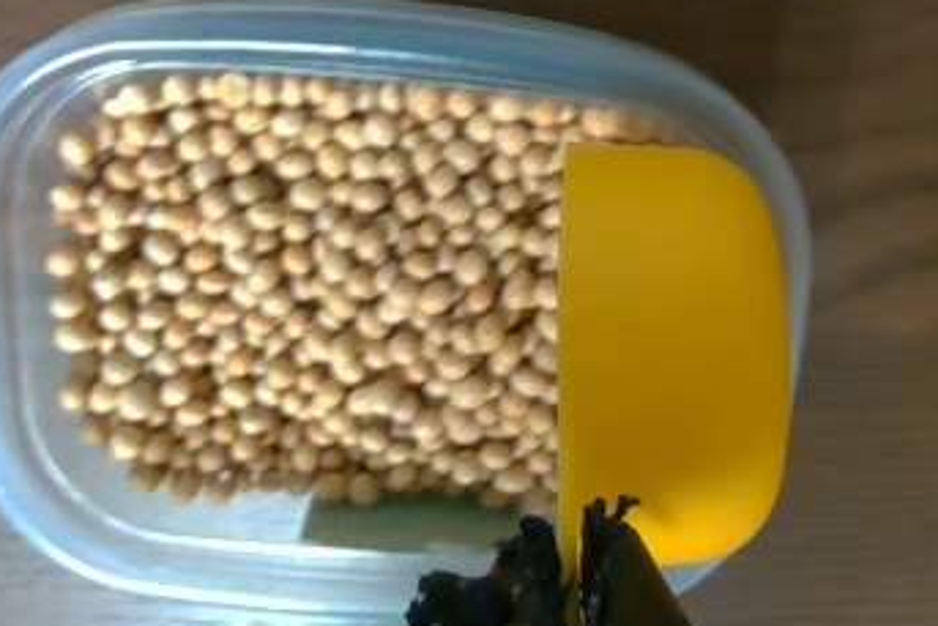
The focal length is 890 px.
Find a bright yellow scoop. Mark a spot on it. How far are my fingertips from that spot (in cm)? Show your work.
Where the fingertips would meet: at (542, 605), depth ≈ 9.5 cm
Bright yellow scoop: at (671, 271), depth ≈ 11.6 cm
Forward = object depth − fingertip depth = 11.6 − 9.5 = 2.1 cm
Right of the fingertips ≈ 1.7 cm
Down from the fingertips ≈ -3.6 cm
Total distance = √(forward² + right² + down²) = √(2.1² + 1.7² + (-3.6)²) = 4.5 cm
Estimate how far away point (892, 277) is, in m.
0.247
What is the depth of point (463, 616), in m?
0.078
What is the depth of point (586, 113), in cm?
18.0
